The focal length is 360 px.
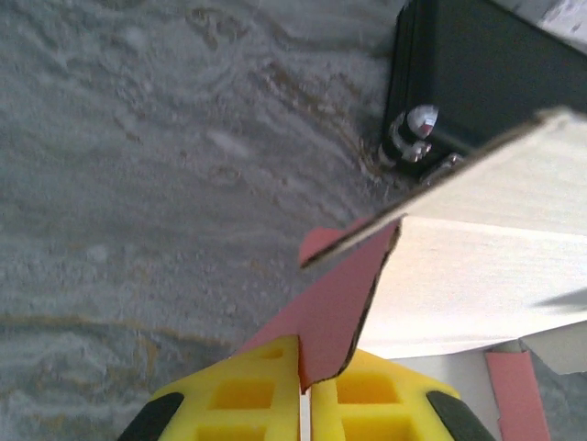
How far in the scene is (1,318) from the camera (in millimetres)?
179

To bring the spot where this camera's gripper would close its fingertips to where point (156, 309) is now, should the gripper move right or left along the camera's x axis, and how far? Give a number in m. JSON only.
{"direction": "left", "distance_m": 0.082}

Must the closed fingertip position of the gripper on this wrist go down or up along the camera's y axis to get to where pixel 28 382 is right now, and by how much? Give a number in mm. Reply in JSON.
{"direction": "down", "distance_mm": 43}

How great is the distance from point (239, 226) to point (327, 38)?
0.720 feet

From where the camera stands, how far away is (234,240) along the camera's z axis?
0.775 feet

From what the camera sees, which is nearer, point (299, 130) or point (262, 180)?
point (262, 180)

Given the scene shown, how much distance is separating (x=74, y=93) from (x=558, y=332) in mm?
337

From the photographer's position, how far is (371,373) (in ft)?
0.23

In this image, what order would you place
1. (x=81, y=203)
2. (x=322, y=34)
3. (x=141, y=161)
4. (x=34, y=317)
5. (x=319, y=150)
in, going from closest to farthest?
(x=34, y=317) → (x=81, y=203) → (x=141, y=161) → (x=319, y=150) → (x=322, y=34)

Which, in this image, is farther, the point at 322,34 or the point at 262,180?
the point at 322,34

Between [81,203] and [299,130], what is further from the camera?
[299,130]

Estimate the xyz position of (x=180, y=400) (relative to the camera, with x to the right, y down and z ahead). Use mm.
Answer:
(-20, 31, 62)

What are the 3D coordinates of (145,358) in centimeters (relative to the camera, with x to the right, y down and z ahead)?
(-8.3, 7.4, 19.3)

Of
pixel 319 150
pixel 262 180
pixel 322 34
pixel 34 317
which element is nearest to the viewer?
pixel 34 317

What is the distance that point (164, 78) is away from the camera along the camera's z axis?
0.27 meters

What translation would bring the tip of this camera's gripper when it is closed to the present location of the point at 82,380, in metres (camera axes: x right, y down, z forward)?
(-0.111, 0.046, 0.087)

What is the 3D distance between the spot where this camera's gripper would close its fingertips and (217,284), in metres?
0.14

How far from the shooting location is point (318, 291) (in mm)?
84

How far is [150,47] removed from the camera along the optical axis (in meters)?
0.27

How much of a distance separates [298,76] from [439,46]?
118mm

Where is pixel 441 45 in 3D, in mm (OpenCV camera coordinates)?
(116, -142, 289)

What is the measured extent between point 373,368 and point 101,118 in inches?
9.54

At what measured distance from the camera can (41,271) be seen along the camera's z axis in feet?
0.63

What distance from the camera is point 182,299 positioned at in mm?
211

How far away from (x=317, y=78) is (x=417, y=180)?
12.6cm

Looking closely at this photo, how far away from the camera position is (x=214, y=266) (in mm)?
225

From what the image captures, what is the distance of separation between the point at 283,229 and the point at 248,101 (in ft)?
0.36
